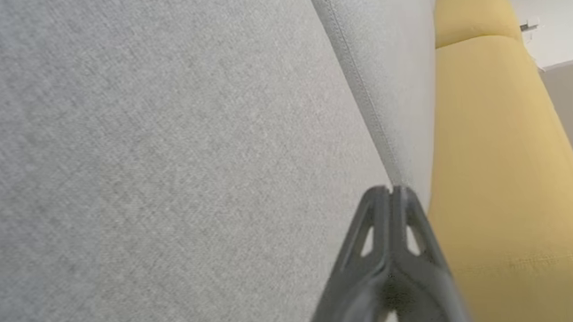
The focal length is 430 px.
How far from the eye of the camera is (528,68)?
49.34 inches

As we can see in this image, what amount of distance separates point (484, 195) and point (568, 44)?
1.446 metres

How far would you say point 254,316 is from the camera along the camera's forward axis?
0.223 metres

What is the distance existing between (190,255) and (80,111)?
71mm

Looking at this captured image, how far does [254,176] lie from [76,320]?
11.1 centimetres

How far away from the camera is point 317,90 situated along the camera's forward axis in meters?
0.348

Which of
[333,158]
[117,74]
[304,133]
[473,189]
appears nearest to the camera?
[117,74]

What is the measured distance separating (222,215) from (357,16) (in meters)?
0.478

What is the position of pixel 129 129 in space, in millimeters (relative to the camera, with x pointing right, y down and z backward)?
(-59, -12, -186)

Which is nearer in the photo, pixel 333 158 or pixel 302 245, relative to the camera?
pixel 302 245

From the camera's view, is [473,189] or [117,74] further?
[473,189]

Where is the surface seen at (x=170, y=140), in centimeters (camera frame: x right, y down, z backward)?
(-4.8, -0.9, -20.3)

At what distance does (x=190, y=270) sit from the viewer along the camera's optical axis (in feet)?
0.644

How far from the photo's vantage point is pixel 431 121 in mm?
981

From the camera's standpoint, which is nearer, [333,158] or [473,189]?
[333,158]

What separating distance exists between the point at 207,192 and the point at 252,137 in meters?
0.050

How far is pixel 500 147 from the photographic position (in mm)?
952

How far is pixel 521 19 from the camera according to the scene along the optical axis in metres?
2.261

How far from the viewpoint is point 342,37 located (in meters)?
0.595

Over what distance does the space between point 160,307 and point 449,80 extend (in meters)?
1.324

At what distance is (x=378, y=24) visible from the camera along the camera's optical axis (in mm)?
660

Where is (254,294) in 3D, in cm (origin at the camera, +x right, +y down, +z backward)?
(-1.5, 6.7, -22.6)

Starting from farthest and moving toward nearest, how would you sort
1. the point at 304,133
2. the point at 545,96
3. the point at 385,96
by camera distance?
the point at 545,96, the point at 385,96, the point at 304,133
